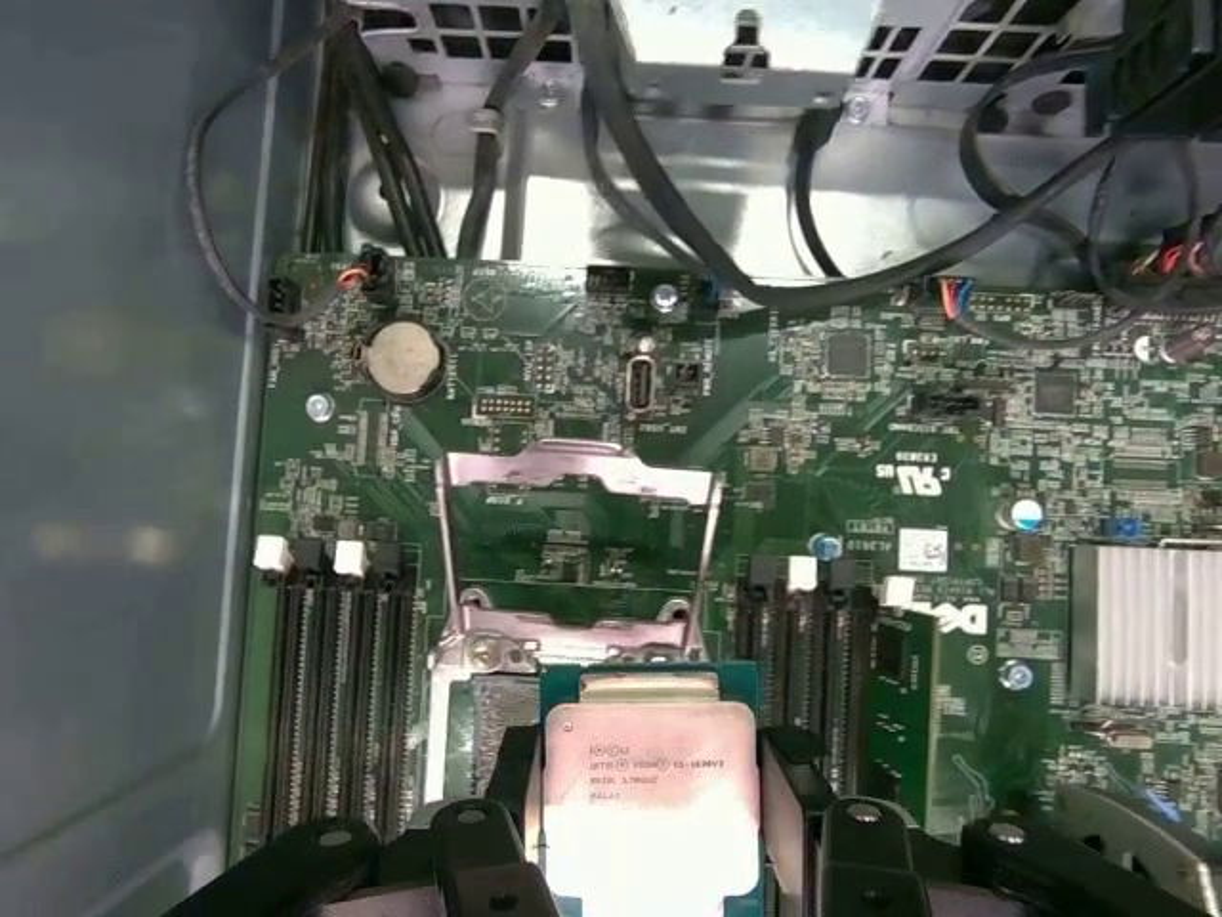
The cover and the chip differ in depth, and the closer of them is the chip.
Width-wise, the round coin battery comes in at 0.024 m.
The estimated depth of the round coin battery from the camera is 0.206 m.
